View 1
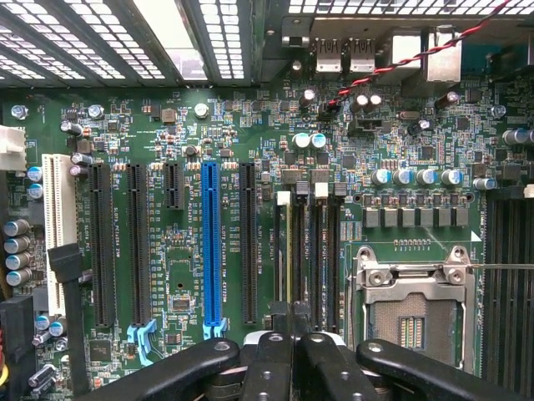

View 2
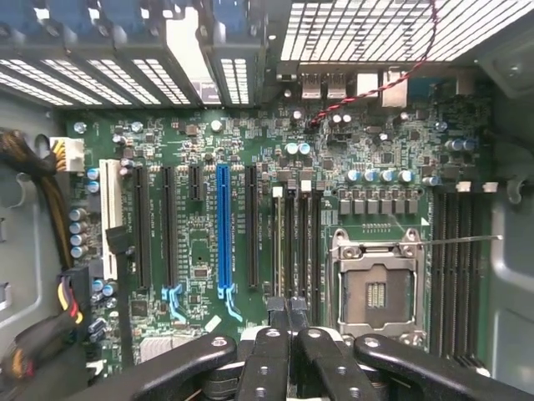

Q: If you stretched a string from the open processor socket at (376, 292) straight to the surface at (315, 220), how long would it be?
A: 74 mm
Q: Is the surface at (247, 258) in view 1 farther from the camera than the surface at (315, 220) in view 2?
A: no
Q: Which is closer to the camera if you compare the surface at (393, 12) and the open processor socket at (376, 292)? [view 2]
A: the surface at (393, 12)
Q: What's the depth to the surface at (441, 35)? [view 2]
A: 174 mm
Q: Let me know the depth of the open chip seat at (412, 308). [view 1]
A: 192 mm
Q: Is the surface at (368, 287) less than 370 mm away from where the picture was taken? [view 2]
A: yes
